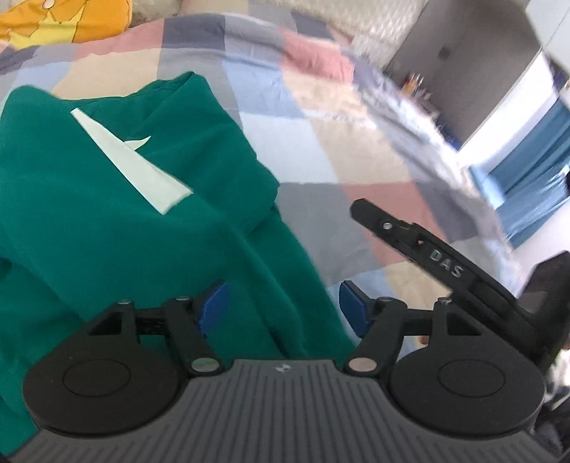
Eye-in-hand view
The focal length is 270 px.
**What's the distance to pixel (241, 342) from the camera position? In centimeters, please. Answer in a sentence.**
Pixel (241, 342) is at a depth of 21.2 centimeters.

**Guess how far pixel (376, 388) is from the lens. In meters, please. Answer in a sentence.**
The distance from the camera to pixel (376, 388) is 0.051 meters.

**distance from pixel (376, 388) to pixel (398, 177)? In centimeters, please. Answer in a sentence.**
The direct distance between pixel (376, 388) and pixel (398, 177) works out to 59.5 centimeters.

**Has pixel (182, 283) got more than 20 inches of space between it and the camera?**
no

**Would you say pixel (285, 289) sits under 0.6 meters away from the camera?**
yes

